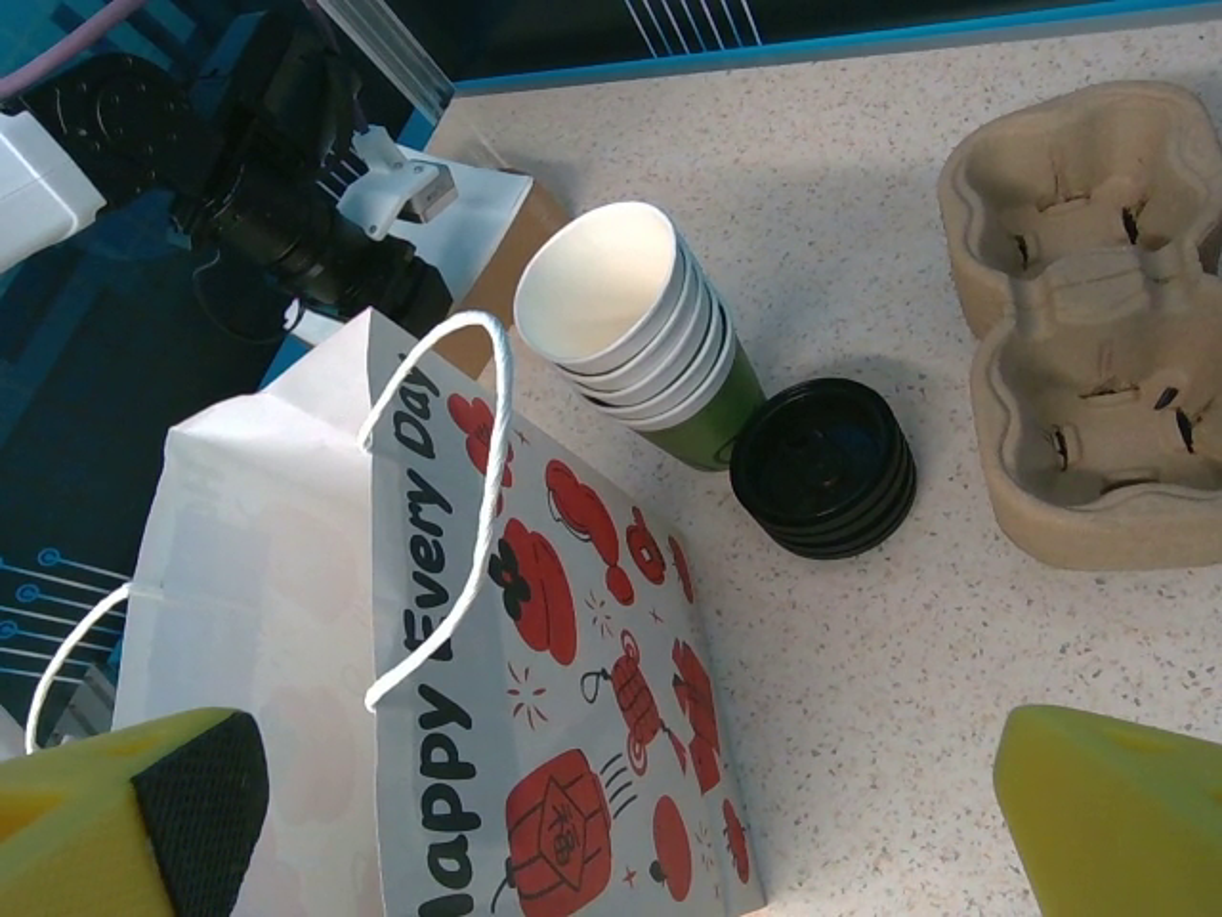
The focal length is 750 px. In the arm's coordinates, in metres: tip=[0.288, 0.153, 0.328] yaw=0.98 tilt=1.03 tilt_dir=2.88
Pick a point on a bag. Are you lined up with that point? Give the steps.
Bag: at (545, 772)
Spot straight below the gripper: (955, 826)
Offset right in the image: about -0.094 m
Offset up in the image: about 0.011 m
Image right, in the arm's axes = (cos(yaw), sin(yaw)) = (cos(0.98), sin(0.98)) = (0.557, 0.830)
Image up, in the arm's axes = (-sin(yaw), cos(yaw)) = (-0.830, 0.557)
Move = offset right * image right + offset up * image up = -0.094 * (0.557, 0.830) + 0.011 * (-0.830, 0.557) = (-0.061, -0.072) m
Goal = tip + move = (0.288, 0.153) + (-0.061, -0.072) = (0.227, 0.081) m
Length of the move = sqrt((-0.061)^2 + (-0.072)^2) = 0.094 m
Lined up (within 0.02 m)? 0.094 >= 0.02, so no
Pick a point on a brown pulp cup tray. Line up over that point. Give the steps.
Brown pulp cup tray: at (1079, 201)
Spot straight below the gripper: (955, 826)
Offset right in the image: about 0.120 m
Offset up in the image: about 0.271 m
Image right, in the arm's axes = (cos(yaw), sin(yaw)) = (cos(0.98), sin(0.98)) = (0.557, 0.830)
Image up, in the arm's axes = (-sin(yaw), cos(yaw)) = (-0.830, 0.557)
Move = offset right * image right + offset up * image up = 0.120 * (0.557, 0.830) + 0.271 * (-0.830, 0.557) = (-0.158, 0.251) m
Goal = tip + move = (0.288, 0.153) + (-0.158, 0.251) = (0.130, 0.404) m
Length of the move = sqrt((-0.158)^2 + 0.251^2) = 0.297 m
Lined up before moving (within 0.02 m)? 0.297 >= 0.02, so no
